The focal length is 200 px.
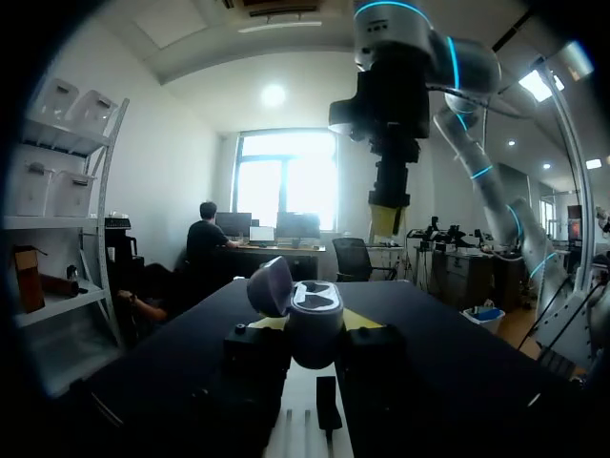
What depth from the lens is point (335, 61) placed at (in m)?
1.490

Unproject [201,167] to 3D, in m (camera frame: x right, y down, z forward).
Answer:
(-1.686, -0.990, 2.554)

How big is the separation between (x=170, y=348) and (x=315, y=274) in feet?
6.937

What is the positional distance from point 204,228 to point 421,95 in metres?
2.152

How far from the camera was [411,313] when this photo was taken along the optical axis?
1.379ft

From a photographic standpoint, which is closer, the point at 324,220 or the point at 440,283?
the point at 440,283

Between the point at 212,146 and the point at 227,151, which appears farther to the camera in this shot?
the point at 227,151

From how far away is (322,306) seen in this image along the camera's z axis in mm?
84

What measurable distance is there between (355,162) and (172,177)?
2601 millimetres

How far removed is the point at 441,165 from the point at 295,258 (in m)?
2.601

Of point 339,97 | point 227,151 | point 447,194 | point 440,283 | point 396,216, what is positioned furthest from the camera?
point 227,151

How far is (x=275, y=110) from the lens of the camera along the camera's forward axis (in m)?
2.411

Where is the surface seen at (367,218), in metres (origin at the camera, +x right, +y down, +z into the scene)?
(0.795, -0.232, 2.923)

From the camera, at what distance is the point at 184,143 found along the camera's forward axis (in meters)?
2.057

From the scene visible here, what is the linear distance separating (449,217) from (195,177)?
383.2 cm

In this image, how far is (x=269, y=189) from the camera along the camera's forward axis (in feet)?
10.019

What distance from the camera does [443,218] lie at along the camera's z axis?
2622 millimetres

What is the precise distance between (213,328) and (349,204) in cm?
278.0

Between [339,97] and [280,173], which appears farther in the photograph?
[280,173]

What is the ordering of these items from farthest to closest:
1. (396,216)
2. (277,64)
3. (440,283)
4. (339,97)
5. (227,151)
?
(227,151)
(339,97)
(440,283)
(277,64)
(396,216)

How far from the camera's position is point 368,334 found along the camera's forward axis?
0.069 m

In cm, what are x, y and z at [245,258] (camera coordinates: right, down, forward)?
(-78.8, 28.1, 220.1)

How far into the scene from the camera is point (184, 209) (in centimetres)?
224.4
